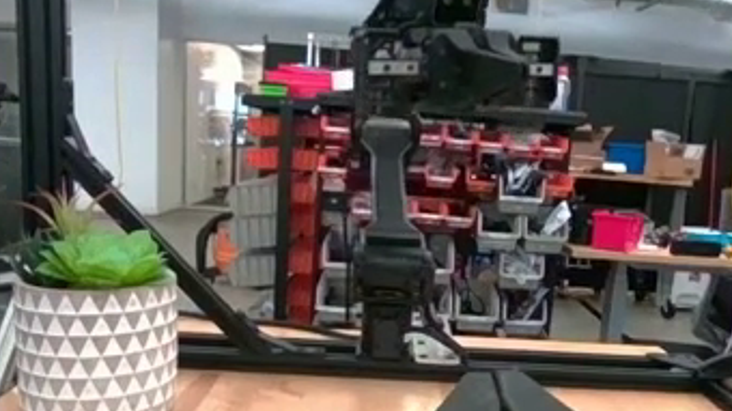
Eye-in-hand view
Operator: Let me know the depth of point (74, 248). Report lengths in metres. Number only.
Robot: 0.60
Operator: How far does point (134, 65) lie from the point of view of this shot? Report lengths in metres. Number only.
Robot: 5.66
Operator: State how much farther from the camera point (231, 29) is than point (296, 388). Report lengths in metres. Number only.
Robot: 4.97
Operator: How distant is point (296, 388) from point (231, 29)? Report lengths in metres. Number only.
Robot: 5.29
